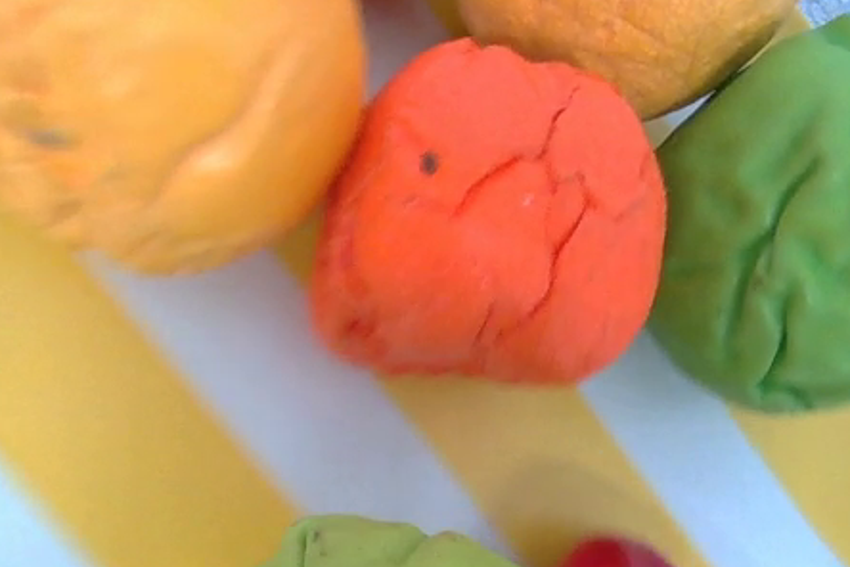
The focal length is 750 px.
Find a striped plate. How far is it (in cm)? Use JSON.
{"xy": [44, 445], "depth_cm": 13.4}
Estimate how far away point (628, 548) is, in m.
0.153
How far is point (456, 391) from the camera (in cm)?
15.9
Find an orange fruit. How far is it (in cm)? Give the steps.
Position in the image: (661, 10)
Opposite edges: (466, 23), (780, 23)
Size in pixels = 780 - 466 = 314 px
Real size ~ 5.5 cm
Depth = focal length * real size / size in pixels = 750 * 5.5 / 314 = 13.1 cm
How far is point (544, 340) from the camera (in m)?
0.107
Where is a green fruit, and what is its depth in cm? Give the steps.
Position in the image: (814, 284)
Opposite edges: (810, 31), (810, 408)
Size in pixels = 408 - 31 = 377 px
Real size ~ 6.7 cm
Depth = focal length * real size / size in pixels = 750 * 6.7 / 377 = 13.3 cm
